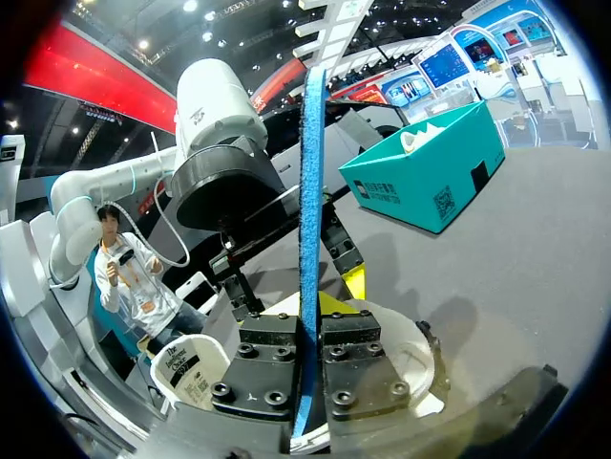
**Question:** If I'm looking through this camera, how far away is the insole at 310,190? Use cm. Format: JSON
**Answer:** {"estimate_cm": 7.9}

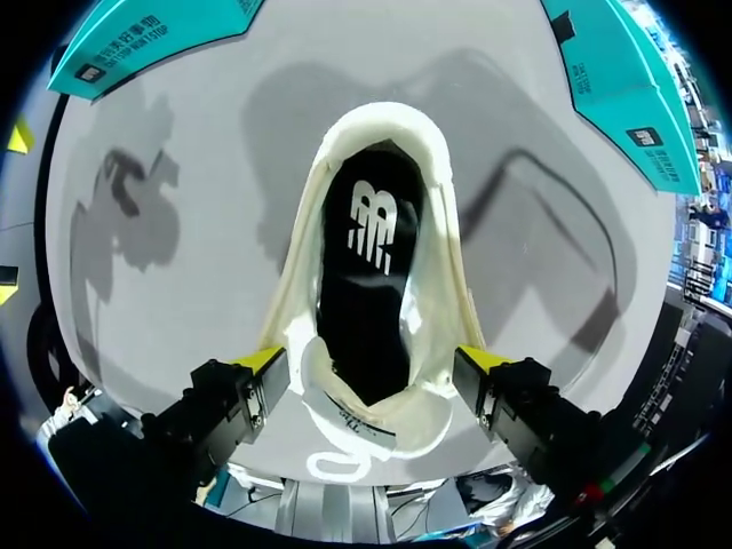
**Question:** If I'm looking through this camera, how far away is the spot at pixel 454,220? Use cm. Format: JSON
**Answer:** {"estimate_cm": 10.5}

